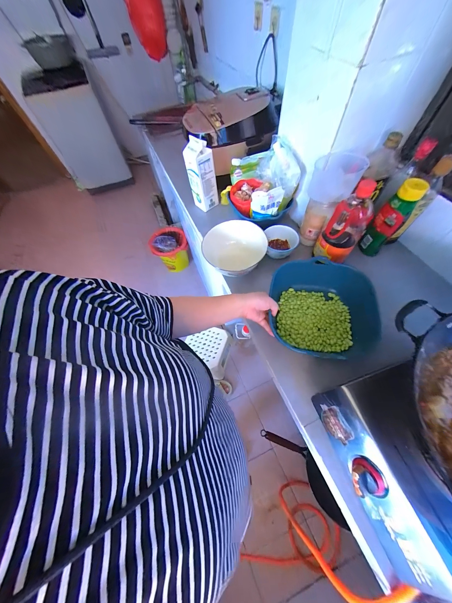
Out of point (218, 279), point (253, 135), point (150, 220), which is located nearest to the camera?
point (253, 135)

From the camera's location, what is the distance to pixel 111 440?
0.162 metres

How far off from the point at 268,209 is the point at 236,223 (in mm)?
112

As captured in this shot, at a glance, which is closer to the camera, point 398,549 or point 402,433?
point 398,549

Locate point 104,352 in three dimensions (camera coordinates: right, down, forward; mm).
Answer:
(-122, 52, 203)

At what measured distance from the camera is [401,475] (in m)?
0.382

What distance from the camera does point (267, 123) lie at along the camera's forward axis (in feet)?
2.253

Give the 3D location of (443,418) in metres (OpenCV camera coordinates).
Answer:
(0.337, 0.181, 0.313)

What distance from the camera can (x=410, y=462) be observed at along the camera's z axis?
375 millimetres

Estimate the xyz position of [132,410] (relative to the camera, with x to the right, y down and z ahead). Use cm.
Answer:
(-8.5, 10.0, 18.4)

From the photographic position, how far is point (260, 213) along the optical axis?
2.173ft

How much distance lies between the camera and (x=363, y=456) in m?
0.371

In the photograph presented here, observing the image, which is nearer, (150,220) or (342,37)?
(342,37)

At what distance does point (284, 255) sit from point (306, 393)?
398 millimetres

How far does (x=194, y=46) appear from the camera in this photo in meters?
0.980

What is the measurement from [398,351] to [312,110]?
23.96 inches

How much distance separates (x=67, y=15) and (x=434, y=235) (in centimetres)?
229.7

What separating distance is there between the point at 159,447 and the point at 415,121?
2.946 ft

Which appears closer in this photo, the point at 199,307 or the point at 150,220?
the point at 199,307

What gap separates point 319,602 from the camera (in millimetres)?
713

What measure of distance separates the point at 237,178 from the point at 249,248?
315 mm

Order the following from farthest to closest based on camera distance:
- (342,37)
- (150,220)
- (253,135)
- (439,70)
1. (150,220)
2. (253,135)
3. (439,70)
4. (342,37)

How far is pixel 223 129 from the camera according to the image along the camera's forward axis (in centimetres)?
65.9
